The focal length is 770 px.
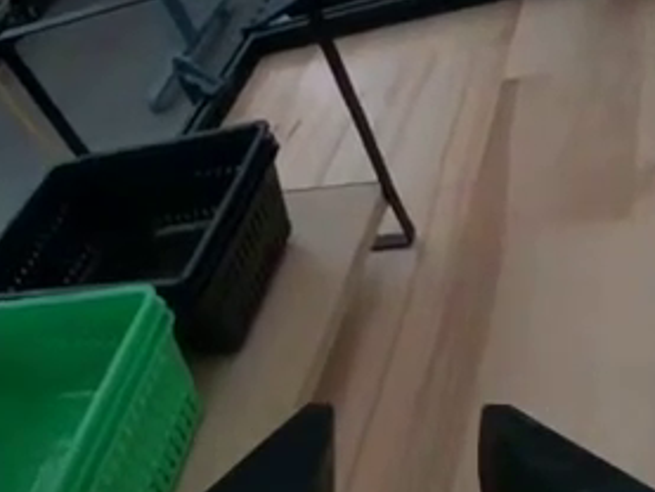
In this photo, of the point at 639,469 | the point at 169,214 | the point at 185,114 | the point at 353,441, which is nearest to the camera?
the point at 639,469

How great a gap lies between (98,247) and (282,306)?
13.9cm

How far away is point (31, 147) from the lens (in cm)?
315.2

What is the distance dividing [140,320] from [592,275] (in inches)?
8.69

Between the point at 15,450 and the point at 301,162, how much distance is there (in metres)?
0.289

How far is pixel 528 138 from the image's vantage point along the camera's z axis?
483mm

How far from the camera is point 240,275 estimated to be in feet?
1.197

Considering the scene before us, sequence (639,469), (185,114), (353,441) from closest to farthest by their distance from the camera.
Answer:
(639,469) < (353,441) < (185,114)

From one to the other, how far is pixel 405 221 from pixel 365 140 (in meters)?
0.060

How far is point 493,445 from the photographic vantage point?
3.84 inches

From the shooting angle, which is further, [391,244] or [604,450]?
[391,244]

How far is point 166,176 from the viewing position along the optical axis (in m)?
0.424

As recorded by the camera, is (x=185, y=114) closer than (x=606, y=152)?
No

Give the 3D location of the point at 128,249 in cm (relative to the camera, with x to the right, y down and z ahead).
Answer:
(-11.6, 0.3, 45.4)

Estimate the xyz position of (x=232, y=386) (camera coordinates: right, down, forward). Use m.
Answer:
(-0.044, 0.066, 0.357)

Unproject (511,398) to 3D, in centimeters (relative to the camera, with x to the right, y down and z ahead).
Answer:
(8.5, 7.0, 34.6)

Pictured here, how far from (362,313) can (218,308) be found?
0.336 feet

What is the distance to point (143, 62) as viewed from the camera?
3.282m

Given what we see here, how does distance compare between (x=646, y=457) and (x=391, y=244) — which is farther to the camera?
(x=391, y=244)

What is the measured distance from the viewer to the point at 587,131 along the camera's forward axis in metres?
0.465

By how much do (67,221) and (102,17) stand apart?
3.757 meters

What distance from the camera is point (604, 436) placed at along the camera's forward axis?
12.34 inches

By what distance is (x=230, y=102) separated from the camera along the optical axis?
0.684m
